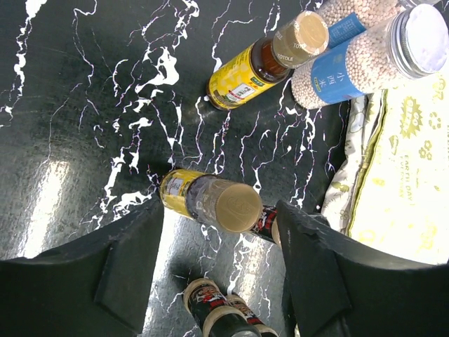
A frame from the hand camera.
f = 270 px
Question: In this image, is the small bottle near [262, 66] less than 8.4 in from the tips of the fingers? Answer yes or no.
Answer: Yes

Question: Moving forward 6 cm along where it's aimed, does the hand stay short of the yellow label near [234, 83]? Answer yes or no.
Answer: Yes

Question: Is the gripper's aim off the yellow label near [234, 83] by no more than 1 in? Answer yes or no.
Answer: Yes

